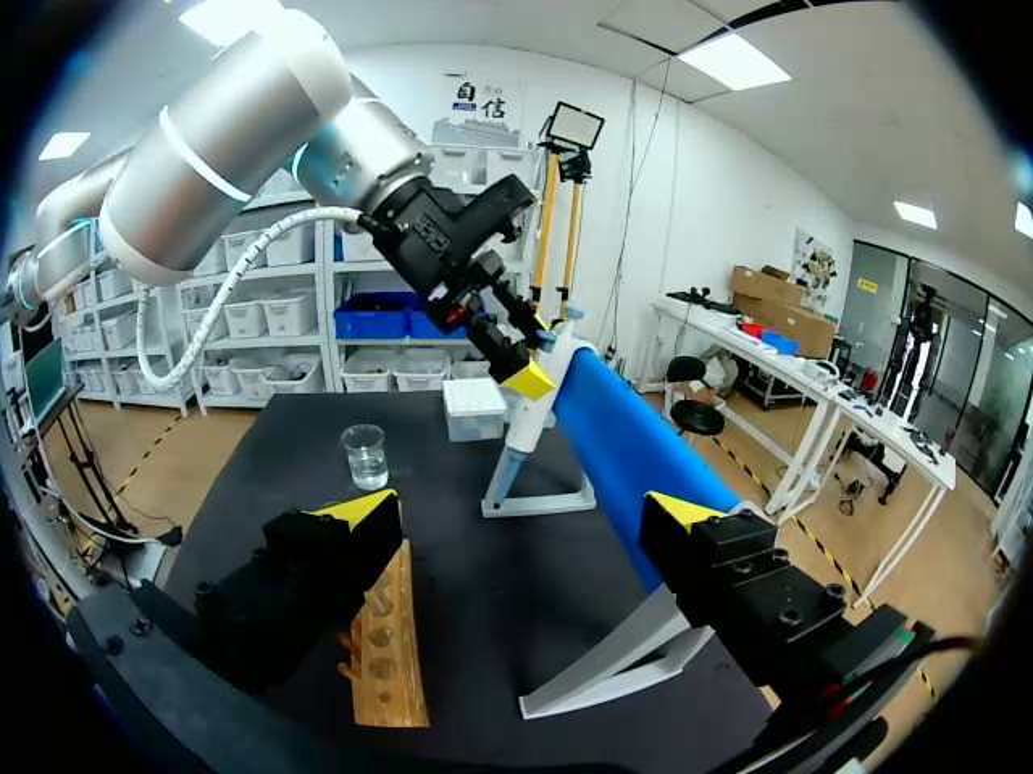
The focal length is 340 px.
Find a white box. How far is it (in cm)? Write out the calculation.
Location: (475, 407)
Opposite edges: (446, 410), (504, 410)
Span in pixels = 504 − 446 = 58 px
Actual span ≈ 10.3 cm
Distance = focal length × actual span / span in pixels = 340 × 10.3 / 58 = 60.4 cm
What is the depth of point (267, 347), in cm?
187.8
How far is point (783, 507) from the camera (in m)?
1.41
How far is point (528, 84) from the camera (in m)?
1.77
